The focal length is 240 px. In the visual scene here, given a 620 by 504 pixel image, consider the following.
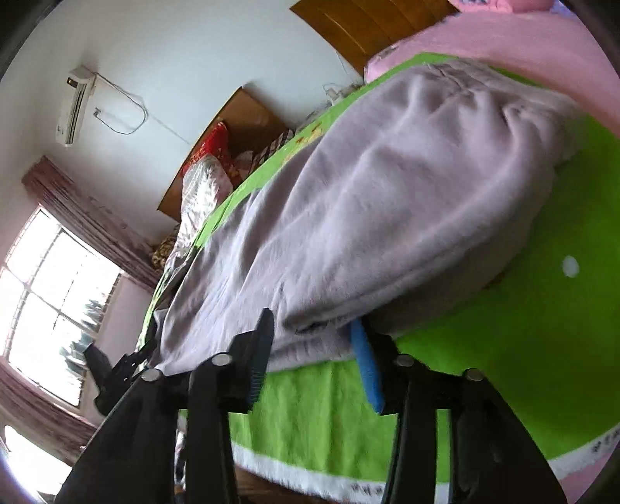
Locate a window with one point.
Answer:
(54,302)

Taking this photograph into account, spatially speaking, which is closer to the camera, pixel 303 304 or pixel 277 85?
pixel 303 304

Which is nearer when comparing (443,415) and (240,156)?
(443,415)

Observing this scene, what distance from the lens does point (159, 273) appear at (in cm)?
208.4

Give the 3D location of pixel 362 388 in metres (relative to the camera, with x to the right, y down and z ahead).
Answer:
(0.027, 0.070, 0.113)

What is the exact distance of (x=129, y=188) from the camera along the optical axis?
6.132 feet

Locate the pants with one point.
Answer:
(387, 202)

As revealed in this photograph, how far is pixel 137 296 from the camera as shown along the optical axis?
6.526ft

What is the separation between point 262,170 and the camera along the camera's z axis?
0.532 metres

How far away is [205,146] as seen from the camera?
4.712ft

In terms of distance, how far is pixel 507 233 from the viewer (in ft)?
0.270

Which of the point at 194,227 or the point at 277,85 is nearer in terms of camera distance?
the point at 277,85

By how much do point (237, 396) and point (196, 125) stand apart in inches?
76.99

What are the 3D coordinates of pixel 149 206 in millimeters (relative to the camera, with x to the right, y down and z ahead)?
(-1704, -537, 2063)

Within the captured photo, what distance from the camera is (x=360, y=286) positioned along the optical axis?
9.8 centimetres

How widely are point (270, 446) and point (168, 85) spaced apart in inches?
79.63

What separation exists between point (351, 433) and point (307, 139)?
44.6 centimetres

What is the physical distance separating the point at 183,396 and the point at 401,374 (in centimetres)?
7.6

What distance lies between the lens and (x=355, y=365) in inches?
4.90
